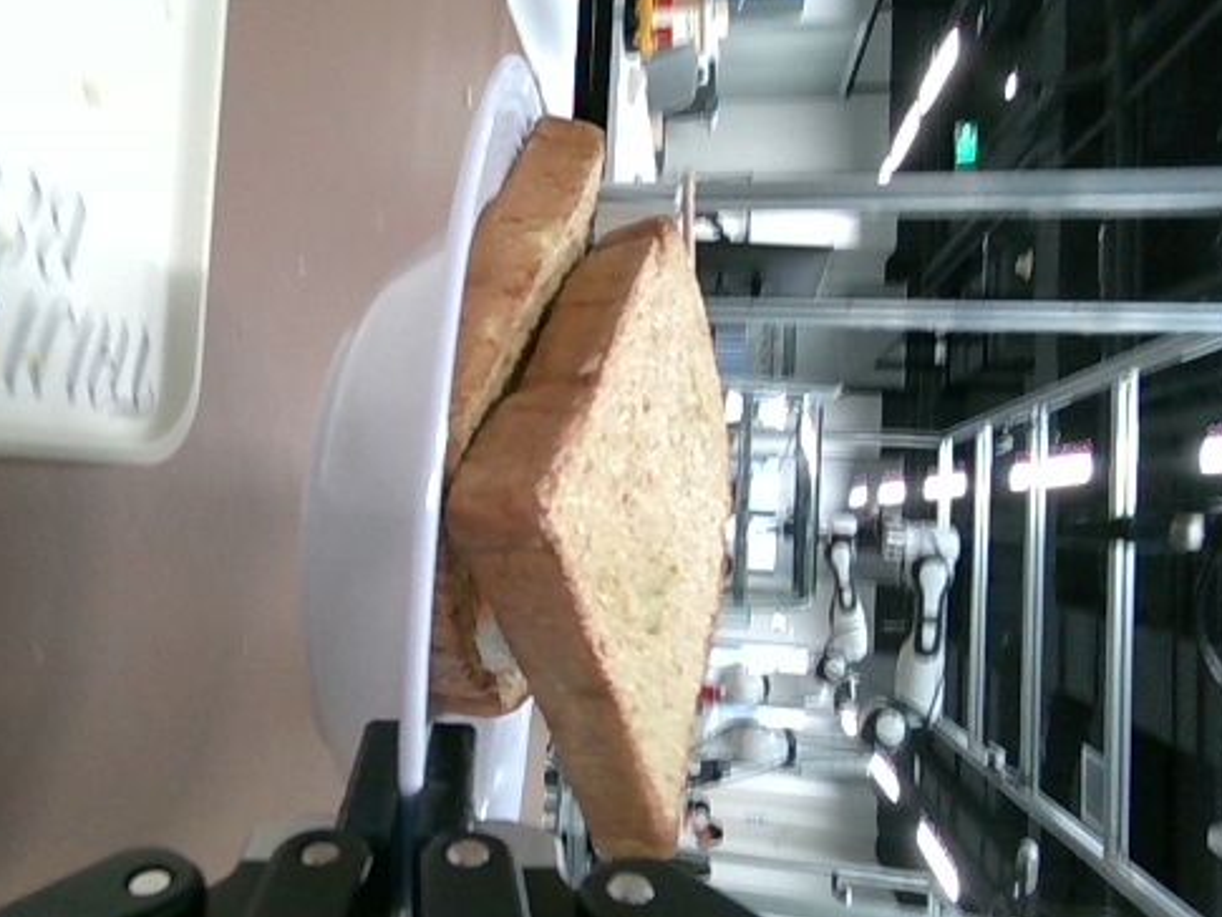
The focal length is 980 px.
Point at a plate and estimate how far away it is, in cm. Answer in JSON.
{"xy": [374, 497], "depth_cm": 16.0}
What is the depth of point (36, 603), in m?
0.307
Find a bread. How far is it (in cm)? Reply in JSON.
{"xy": [590, 484], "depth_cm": 19.0}
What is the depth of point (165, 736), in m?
0.384
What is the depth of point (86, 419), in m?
0.325
